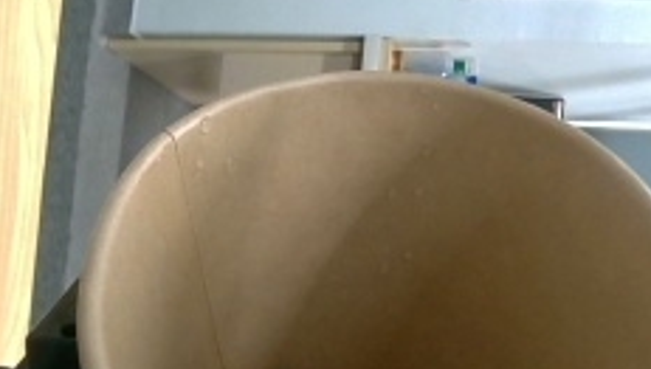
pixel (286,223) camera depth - 11 centimetres
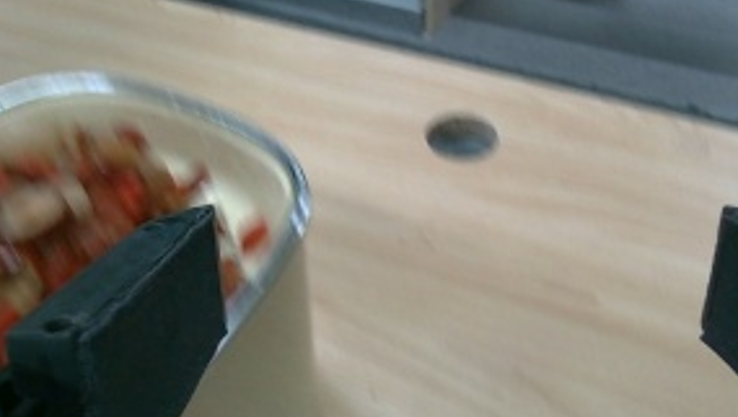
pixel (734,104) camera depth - 135 centimetres
